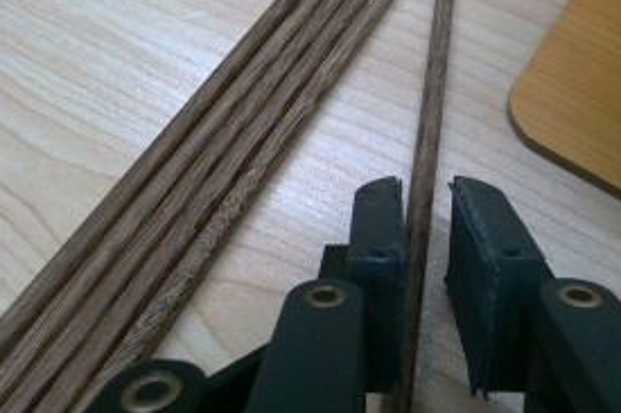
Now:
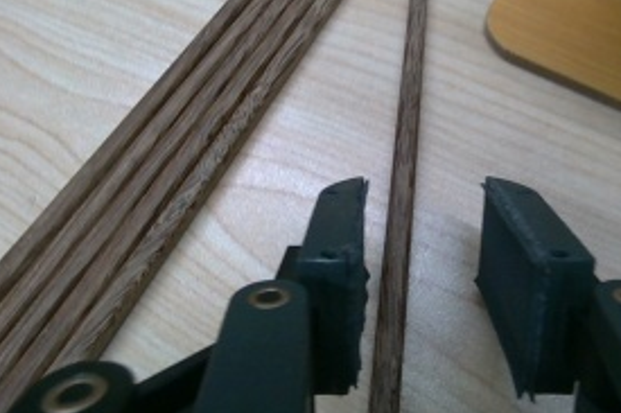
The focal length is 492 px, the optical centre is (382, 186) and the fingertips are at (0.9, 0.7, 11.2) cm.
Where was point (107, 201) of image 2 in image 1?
[83, 296]
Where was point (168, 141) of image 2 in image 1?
[151, 228]
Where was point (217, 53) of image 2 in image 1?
[211, 122]
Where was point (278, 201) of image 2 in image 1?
[264, 300]
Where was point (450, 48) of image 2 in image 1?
[468, 128]
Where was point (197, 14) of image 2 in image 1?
[192, 70]
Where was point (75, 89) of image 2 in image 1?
[55, 152]
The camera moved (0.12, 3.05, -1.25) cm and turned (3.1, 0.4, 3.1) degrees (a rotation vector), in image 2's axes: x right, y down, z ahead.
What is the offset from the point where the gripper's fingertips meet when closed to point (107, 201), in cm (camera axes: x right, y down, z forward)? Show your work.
Match in image 1: (83, 296)
Lens distortion: small
Corrected for the turn = (83, 296) rotated by (-3.1, -0.4, -3.1) degrees = (81, 341)
Shift in y = 341 − 201 = 140 px
Pixels from centre = 341 − 186 = 155 px
Depth = (focal length × move down − pixels from centre × move ahead) / shift = (492 × 3.05 − 155 × (-1.25)) / 140 = (1500.6 − (-193.75)) / 140 = 1694.35 / 140 = 12.1 cm
Right of the camera = (x − centre x) × depth / focal length = (107 − 382) × 12.1 / 492 = -6.8 cm
Down from the camera = (y − centre y) × depth / focal length = (201 − 186) × 12.1 / 492 = 0.4 cm
From the fingertips = (right, down, depth) − fingertips = (-6.8, 0.4, 12.1) − (0.9, 0.7, 11.2) = (-7.7, -0.3, 0.9) cm
Is that point where the fingertips would close? no
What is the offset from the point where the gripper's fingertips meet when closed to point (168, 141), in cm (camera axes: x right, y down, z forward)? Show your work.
Match in image 1: (151, 228)
Lens distortion: small
Corrected for the turn = (151, 228) rotated by (-3.1, -0.4, -3.1) degrees = (149, 268)
Shift in y = 268 − 141 = 127 px
Pixels from centre = 268 − 186 = 82 px
Depth = (focal length × move down − pixels from centre × move ahead) / shift = (492 × 3.05 − 82 × (-1.25)) / 127 = (1500.6 − (-102.5)) / 127 = 1603.1 / 127 = 12.6 cm
Right of the camera = (x − centre x) × depth / focal length = (168 − 382) × 12.6 / 492 = -5.5 cm
Down from the camera = (y − centre y) × depth / focal length = (141 − 186) × 12.6 / 492 = -1.2 cm
From the fingertips = (right, down, depth) − fingertips = (-5.5, -1.2, 12.6) − (0.9, 0.7, 11.2) = (-6.4, -1.9, 1.4) cm
Is that point where the fingertips would close? no
